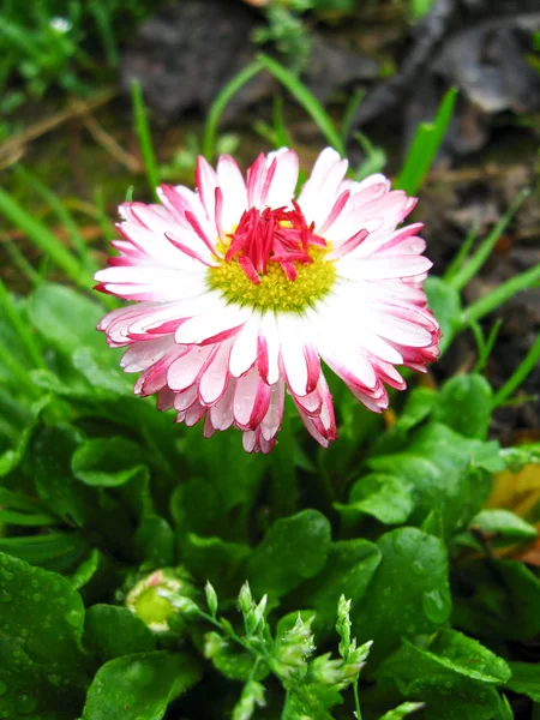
| distance camera to the yellow flower center at pixel (x=276, y=283) | 15.1 centimetres |
| camera-to-red stamen cluster at pixel (x=273, y=241) distance | 15.0 centimetres |
| the blade of grass at pixel (x=144, y=137) distance to camera | 21.2 centimetres |
| more distant of the spot at (x=286, y=570) / the spot at (x=217, y=360) | the spot at (x=286, y=570) |
| which nearer the spot at (x=471, y=393) or the pink and white petal at pixel (x=383, y=268) | the pink and white petal at pixel (x=383, y=268) |
| the green leaf at pixel (x=403, y=592) depth estimate | 16.4 centimetres |
| dist the pink and white petal at pixel (x=383, y=268) to the red stamen cluster at pixel (x=273, y=241) | 1.5 centimetres |
